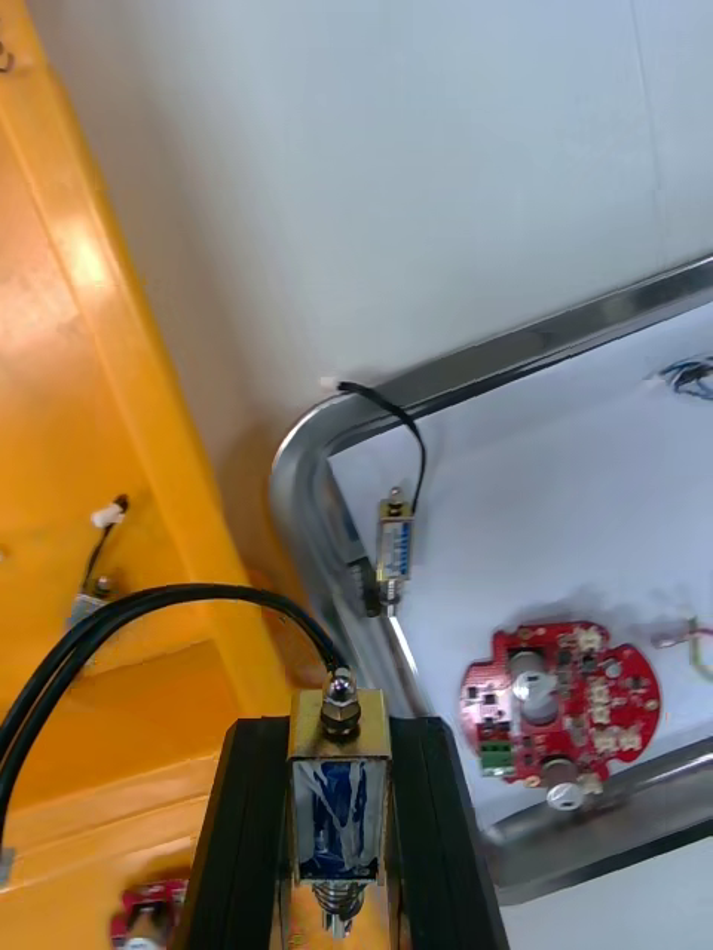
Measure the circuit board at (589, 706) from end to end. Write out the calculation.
Actual span ≈ 9.1 cm
Opposite edges: (461, 694), (659, 714)
Apparent span = √((659 - 461)² + (714 - 694)²) = 199 px
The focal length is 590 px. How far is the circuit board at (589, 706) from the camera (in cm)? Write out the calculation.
Distance from the camera = focal length × actual span / apparent span = 590 × 9.1 / 199 = 27.0 cm
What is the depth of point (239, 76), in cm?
20.1
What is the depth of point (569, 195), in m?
0.220
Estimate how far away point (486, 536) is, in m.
0.252
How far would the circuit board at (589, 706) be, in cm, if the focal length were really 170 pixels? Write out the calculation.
Distance from the camera = focal length × actual span / apparent span = 170 × 9.1 / 199 = 7.8 cm
